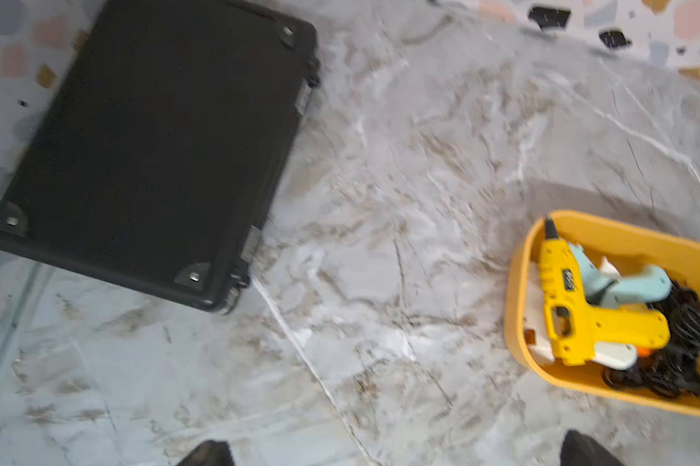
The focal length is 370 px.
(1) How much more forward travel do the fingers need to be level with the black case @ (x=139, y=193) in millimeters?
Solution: 260 millimeters along the approach axis.
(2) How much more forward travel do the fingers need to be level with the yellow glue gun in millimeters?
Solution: 212 millimeters along the approach axis.
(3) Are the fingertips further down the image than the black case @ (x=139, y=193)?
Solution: Yes.
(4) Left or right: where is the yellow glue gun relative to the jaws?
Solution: right
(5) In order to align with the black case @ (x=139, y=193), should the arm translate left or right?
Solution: Left!
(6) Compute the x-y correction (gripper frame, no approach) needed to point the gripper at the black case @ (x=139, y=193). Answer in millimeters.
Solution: It's 234 millimeters left and 25 millimeters down.
